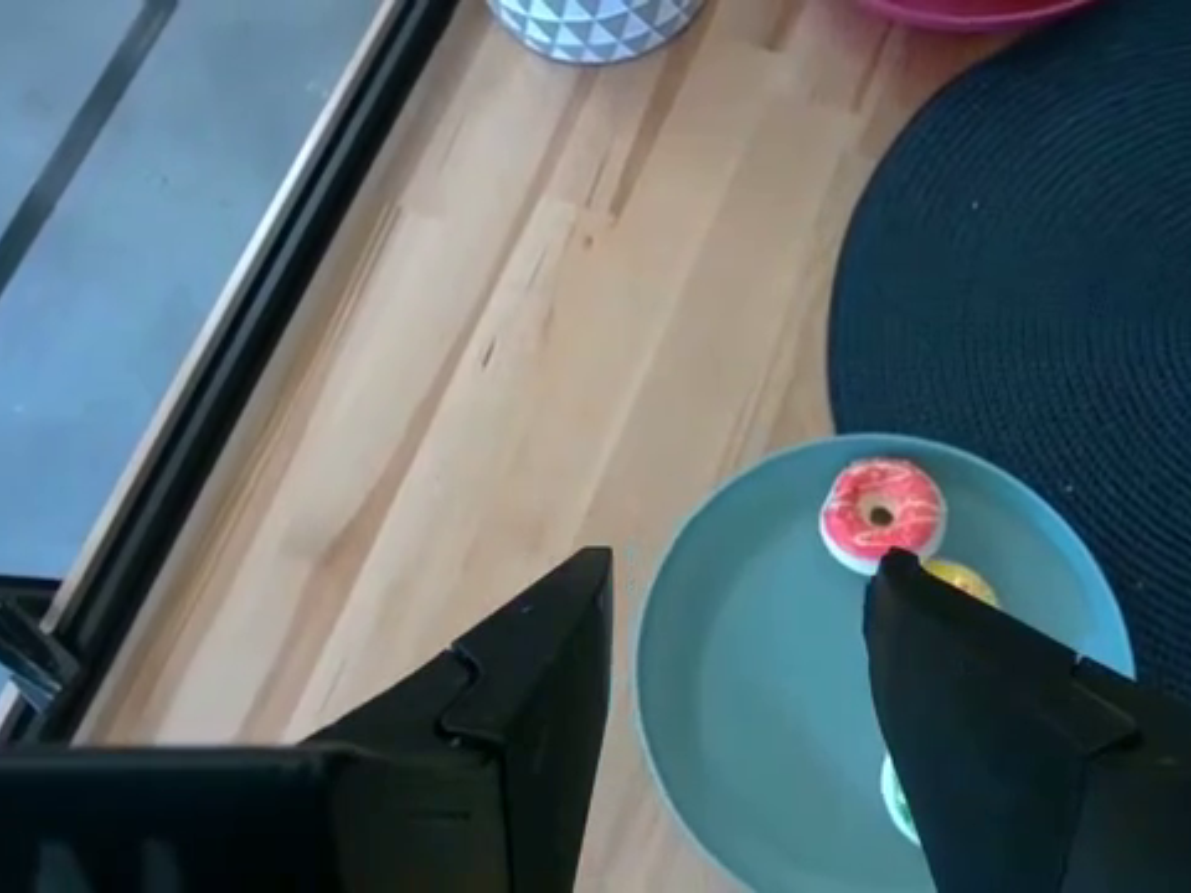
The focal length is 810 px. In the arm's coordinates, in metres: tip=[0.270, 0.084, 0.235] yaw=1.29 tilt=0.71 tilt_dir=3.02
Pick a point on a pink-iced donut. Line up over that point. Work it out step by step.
Pink-iced donut: at (882, 512)
Going straight down, the gripper lands at: (785, 694)
Gap right in the image ≈ 0.043 m
Gap up in the image ≈ 0.069 m
Image right, in the arm's axes = (cos(yaw), sin(yaw)) = (cos(1.29), sin(1.29)) = (0.277, 0.961)
Image up, in the arm's axes = (-sin(yaw), cos(yaw)) = (-0.961, 0.277)
Move = gap right * image right + gap up * image up = 0.043 * (0.277, 0.961) + 0.069 * (-0.961, 0.277) = (-0.054, 0.060) m
Target = tip + move = (0.270, 0.084) + (-0.054, 0.060) = (0.216, 0.144) m
Length of the move = sqrt((-0.054)^2 + 0.060^2) = 0.081 m
Already lined up (within 0.02 m)? 0.081 >= 0.02, so no
